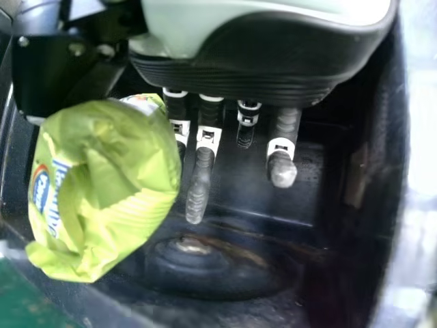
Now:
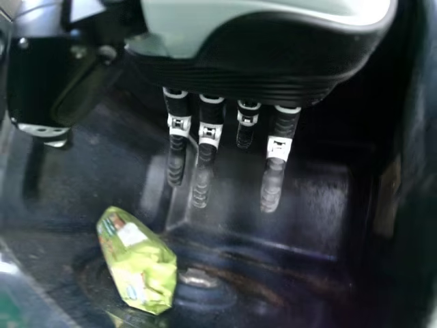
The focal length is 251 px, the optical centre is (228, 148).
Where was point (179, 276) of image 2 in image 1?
[177, 245]
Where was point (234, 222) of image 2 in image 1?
[219, 195]
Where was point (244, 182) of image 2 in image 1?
[227, 157]
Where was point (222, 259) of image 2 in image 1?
[210, 228]
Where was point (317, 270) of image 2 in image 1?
[296, 236]
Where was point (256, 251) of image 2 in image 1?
[240, 220]
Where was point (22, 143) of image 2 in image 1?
[24, 134]
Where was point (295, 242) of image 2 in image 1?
[275, 212]
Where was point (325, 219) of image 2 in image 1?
[302, 191]
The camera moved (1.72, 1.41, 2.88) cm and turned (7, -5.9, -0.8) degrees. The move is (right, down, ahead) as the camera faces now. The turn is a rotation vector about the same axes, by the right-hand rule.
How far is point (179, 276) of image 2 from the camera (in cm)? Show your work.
Same point in image 1: (177, 245)
Lens distortion: too large to triangulate
Depth ~ 21.9 cm
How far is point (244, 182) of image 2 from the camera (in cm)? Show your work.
Same point in image 1: (227, 157)
Lens distortion: small
With the camera's turn undone = (227, 157) rotated by (-7, 5.9, 0.8) degrees = (253, 188)
Disparity in x = 253 - 244 = 9 px, too small to triangulate
Depth ~ 40.7 cm
